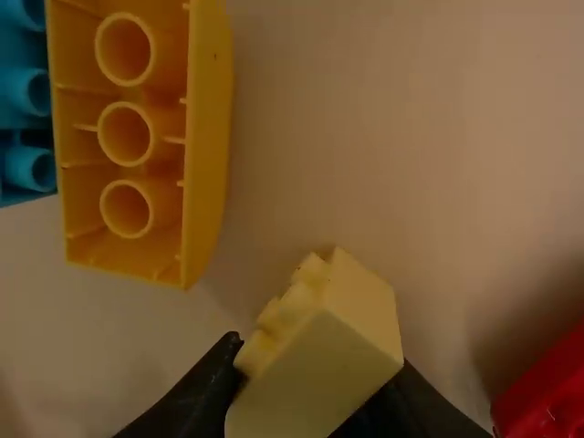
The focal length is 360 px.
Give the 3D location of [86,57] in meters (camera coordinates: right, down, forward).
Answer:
(-0.046, -0.035, 0.075)

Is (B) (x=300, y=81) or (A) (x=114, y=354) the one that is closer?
(B) (x=300, y=81)

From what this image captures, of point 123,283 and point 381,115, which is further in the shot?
point 123,283

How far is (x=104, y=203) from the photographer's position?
3.15 inches

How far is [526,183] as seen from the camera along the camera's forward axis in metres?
0.083

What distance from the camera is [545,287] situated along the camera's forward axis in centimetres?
8.9

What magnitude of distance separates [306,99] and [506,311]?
75 millimetres

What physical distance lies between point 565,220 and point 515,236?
0.011 m

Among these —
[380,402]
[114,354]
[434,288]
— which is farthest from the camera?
[114,354]

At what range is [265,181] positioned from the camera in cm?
9.4

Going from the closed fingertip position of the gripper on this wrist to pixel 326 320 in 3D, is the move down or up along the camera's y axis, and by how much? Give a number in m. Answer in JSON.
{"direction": "up", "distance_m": 0.017}

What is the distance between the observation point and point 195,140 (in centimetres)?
7.2

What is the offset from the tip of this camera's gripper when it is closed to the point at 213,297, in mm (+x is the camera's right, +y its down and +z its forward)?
(-26, -12, 12)

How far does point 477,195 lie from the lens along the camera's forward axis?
85 mm

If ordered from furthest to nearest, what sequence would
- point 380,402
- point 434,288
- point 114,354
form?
point 114,354 → point 434,288 → point 380,402

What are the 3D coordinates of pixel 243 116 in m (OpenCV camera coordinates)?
(-0.014, -0.027, 0.090)

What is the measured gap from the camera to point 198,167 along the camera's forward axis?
7.5 centimetres

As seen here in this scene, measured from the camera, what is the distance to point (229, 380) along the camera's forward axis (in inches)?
2.94

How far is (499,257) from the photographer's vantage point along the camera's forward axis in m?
0.088

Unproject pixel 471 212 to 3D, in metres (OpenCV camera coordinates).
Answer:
(0.042, -0.003, 0.086)

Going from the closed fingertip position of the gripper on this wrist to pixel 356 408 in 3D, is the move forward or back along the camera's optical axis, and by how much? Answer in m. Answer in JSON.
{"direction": "back", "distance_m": 0.025}

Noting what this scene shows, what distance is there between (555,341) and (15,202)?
0.136 meters

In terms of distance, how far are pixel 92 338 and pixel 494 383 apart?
0.417ft

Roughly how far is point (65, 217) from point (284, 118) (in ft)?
0.186

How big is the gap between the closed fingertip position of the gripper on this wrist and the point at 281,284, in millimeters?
19

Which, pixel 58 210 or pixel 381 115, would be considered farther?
pixel 58 210
